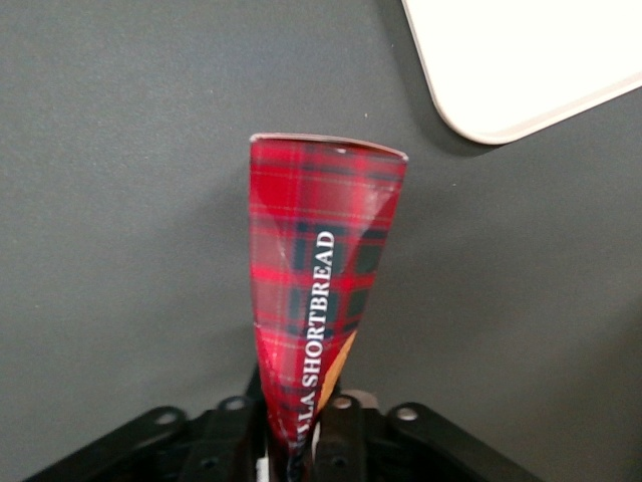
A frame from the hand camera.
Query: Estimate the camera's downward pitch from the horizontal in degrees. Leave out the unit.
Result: 76
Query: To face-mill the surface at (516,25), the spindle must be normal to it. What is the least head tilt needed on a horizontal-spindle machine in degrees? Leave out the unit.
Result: 88
